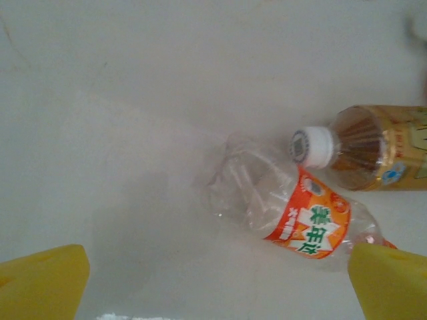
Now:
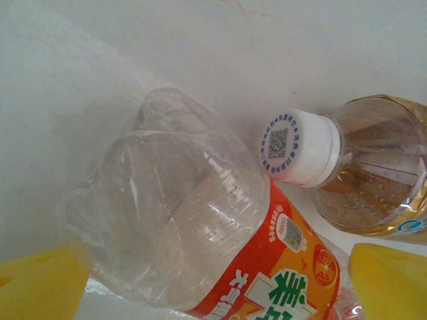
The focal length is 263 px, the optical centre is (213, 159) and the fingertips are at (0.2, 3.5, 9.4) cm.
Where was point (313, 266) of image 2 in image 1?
[331, 202]
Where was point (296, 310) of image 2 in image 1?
[327, 226]
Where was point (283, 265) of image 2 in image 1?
[313, 203]
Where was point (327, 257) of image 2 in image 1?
[340, 199]
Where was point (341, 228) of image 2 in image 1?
[352, 189]
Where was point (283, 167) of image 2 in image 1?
[303, 158]
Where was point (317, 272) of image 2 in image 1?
[335, 205]
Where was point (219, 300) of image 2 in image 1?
[285, 224]
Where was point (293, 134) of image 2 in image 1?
[305, 140]
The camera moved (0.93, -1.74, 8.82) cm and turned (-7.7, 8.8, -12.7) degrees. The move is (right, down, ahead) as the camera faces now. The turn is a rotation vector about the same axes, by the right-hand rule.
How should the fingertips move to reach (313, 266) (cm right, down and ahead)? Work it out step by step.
Match in image 1: (331, 202)
Lens distortion: small
Without the rotation = (331, 202) rotated by (7.7, -8.8, 12.7) degrees = (276, 184)
Shift in y = 184 - 266 = -82 px
Pixels from centre = 184 - 159 = 25 px
Depth = (focal length × move down - pixels from centre × move ahead) / shift = (263 × (-1.74) - 25 × 8.82) / (-82) = (-457.62 - 220.5) / (-82) = -678.12 / (-82) = 8.3 cm
Right of the camera = (x - centre x) × depth / focal length = (313 - 213) × 8.3 / 263 = 3.2 cm
Down from the camera = (y - centre y) × depth / focal length = (266 - 159) × 8.3 / 263 = 3.4 cm
Offset = (right, down, depth) - fingertips = (3.2, 3.4, 8.3) - (0.2, 3.5, 9.4) = (3.0, -0.1, -1.1) cm
Would closing now pinch that exact spot? maybe
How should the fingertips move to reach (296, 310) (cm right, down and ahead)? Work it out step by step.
Match in image 1: (327, 226)
Lens distortion: small
Without the rotation = (327, 226) rotated by (7.7, -8.8, 12.7) degrees = (267, 205)
Shift in y = 205 - 310 = -105 px
Pixels from centre = 205 - 159 = 46 px
Depth = (focal length × move down - pixels from centre × move ahead) / shift = (263 × (-1.74) - 46 × 8.82) / (-105) = (-457.62 - 405.72) / (-105) = -863.34 / (-105) = 8.2 cm
Right of the camera = (x - centre x) × depth / focal length = (296 - 213) × 8.2 / 263 = 2.6 cm
Down from the camera = (y - centre y) × depth / focal length = (310 - 159) × 8.2 / 263 = 4.7 cm
Offset = (right, down, depth) - fingertips = (2.6, 4.7, 8.2) - (0.2, 3.5, 9.4) = (2.4, 1.2, -1.2) cm
Would closing now pinch that exact spot? maybe
